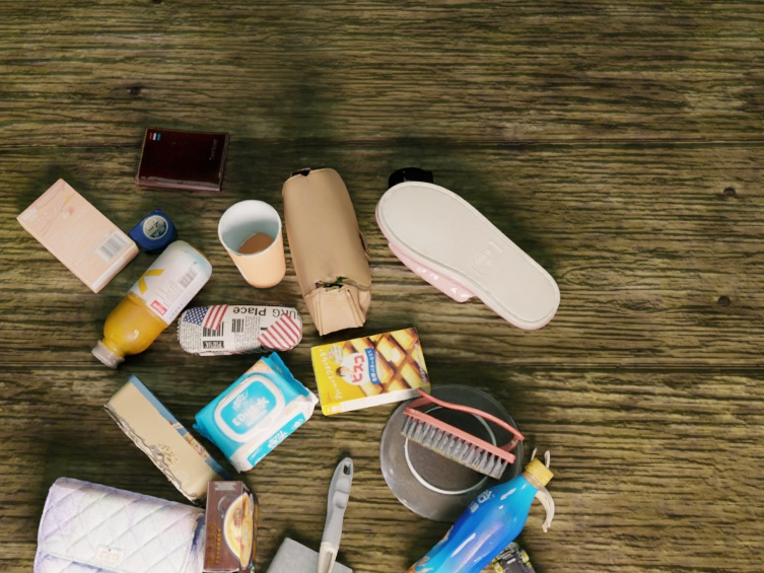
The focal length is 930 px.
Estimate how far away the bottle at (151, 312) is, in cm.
121.5
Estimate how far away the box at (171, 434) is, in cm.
114.5
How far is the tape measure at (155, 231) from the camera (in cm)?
127.3
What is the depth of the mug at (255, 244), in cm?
120.4
